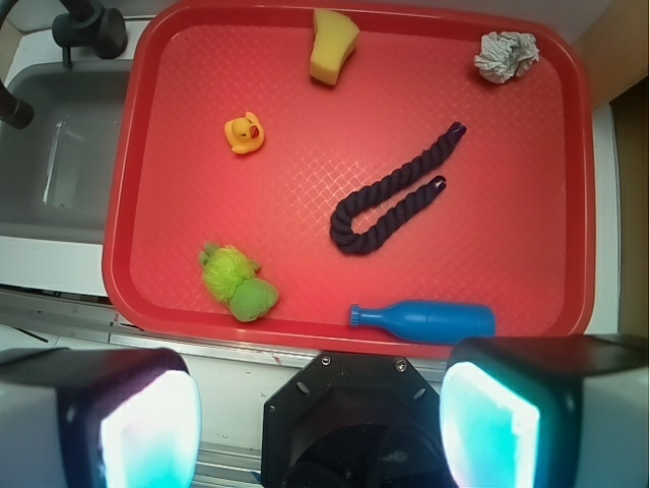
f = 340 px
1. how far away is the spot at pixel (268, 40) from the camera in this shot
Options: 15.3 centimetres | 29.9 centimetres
29.9 centimetres
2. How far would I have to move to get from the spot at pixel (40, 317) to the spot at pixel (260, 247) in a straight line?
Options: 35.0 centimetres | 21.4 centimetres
21.4 centimetres
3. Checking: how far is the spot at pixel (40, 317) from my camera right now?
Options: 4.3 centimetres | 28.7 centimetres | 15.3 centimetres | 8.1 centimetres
28.7 centimetres
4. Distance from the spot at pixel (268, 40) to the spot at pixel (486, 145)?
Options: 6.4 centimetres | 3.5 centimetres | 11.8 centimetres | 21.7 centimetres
21.7 centimetres
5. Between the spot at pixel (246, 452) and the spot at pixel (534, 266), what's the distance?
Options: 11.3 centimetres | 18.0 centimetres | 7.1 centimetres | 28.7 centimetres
28.7 centimetres
